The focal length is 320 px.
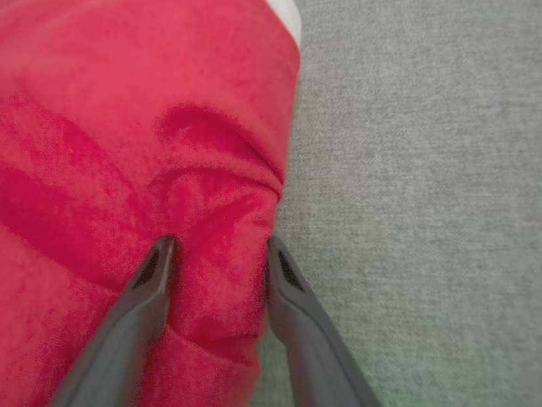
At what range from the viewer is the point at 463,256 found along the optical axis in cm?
10.2

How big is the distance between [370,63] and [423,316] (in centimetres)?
9.3

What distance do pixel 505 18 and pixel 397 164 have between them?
0.234 feet

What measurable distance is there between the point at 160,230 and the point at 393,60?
108 millimetres

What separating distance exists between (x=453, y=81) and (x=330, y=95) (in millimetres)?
42

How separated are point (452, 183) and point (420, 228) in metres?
0.02

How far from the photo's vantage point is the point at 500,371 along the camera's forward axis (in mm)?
91

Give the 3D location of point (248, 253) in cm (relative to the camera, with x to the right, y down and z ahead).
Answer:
(-0.7, 1.6, 10.0)

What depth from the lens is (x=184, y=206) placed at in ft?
0.35

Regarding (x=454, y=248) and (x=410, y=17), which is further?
(x=410, y=17)

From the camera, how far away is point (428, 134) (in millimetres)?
116

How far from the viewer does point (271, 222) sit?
0.353ft

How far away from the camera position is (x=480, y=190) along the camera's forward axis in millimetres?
108

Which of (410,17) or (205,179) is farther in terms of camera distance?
(410,17)

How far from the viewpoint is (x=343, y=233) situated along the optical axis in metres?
0.11

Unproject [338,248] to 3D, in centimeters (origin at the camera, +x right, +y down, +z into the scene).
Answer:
(2.2, 1.5, 10.6)

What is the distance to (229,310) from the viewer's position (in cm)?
9.2

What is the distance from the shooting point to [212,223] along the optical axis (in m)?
0.11

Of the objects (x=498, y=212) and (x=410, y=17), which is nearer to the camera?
(x=498, y=212)

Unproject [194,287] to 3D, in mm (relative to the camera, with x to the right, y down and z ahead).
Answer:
(-24, 27, 96)

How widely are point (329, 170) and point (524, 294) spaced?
0.220 ft
